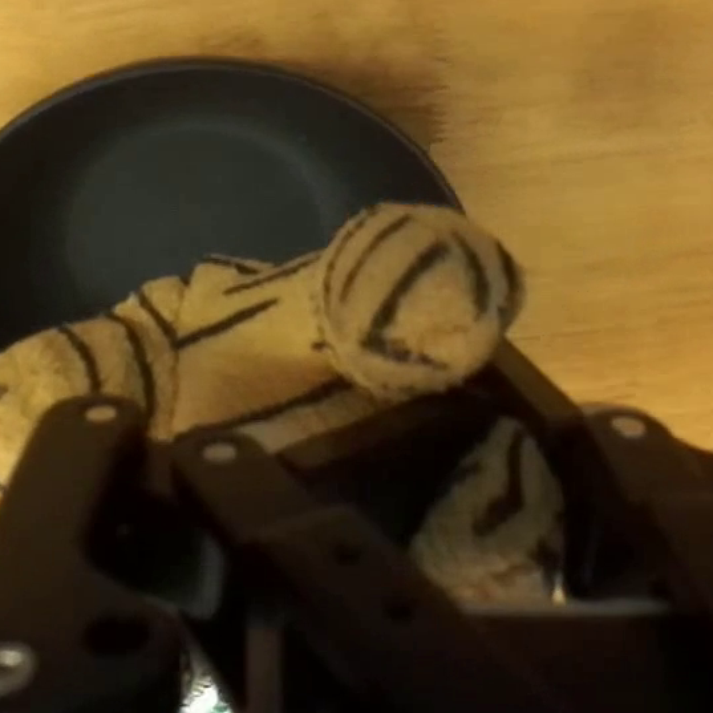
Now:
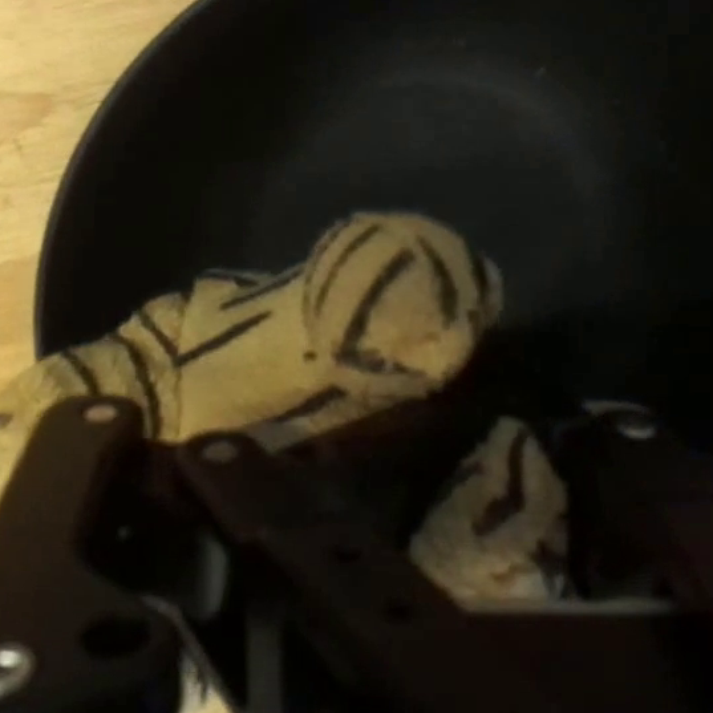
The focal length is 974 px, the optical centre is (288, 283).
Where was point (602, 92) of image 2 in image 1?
[341, 164]
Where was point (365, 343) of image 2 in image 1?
moved
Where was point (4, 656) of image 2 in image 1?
on the gripper
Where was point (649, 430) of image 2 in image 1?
on the gripper
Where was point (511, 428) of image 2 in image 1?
on the gripper
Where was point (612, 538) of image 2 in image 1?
on the gripper
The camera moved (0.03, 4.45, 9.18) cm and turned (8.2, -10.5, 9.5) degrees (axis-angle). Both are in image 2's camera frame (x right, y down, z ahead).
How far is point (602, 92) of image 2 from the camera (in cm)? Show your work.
Match in image 1: (341, 164)
Lens distortion: small
Corrected for the turn = (341, 164) rotated by (-8.2, 10.5, -9.5) degrees = (513, 280)
Disparity in y = 280 − 92 = 188 px
Pixels from centre = 280 − 283 = -3 px
Depth = (focal length × move down − pixels from centre × move ahead) / disparity = (974 × 4.45 − (-3) × 9.18) / 188 = (4334.3 − (-27.54)) / 188 = 4361.84 / 188 = 23.2 cm
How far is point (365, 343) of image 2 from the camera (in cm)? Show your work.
Match in image 1: it moved, so can't triangulate
Depth ≈ 15.3 cm
